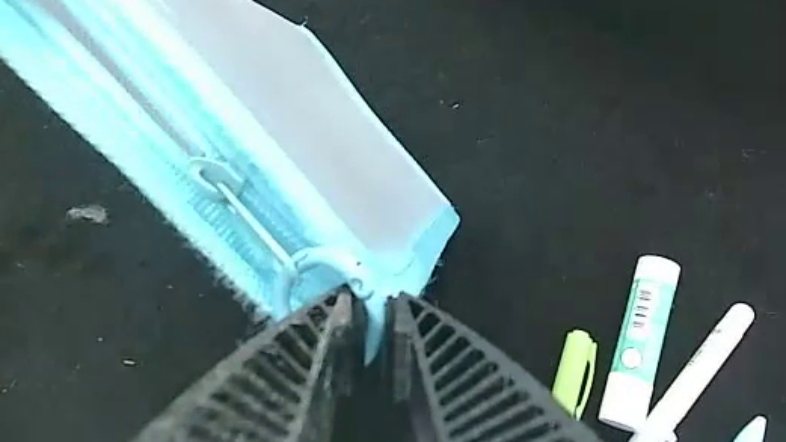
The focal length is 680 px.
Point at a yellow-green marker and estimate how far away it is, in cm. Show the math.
Location: (575, 373)
Edge pixels: (556, 368), (593, 378)
Size in pixels = sqrt((593 - 556)**2 + (378 - 368)**2) = 38 px
Actual size ~ 1.9 cm
Distance from the camera = focal length * actual size / size in pixels = 680 * 1.9 / 38 = 34.0 cm
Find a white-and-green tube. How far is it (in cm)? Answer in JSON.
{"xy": [640, 341], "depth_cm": 31.9}
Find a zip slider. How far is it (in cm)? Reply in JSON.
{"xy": [316, 272], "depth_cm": 14.9}
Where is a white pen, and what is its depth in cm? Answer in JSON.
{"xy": [693, 389], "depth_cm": 32.0}
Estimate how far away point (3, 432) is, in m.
0.280
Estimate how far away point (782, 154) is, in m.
0.367
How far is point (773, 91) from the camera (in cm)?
37.7
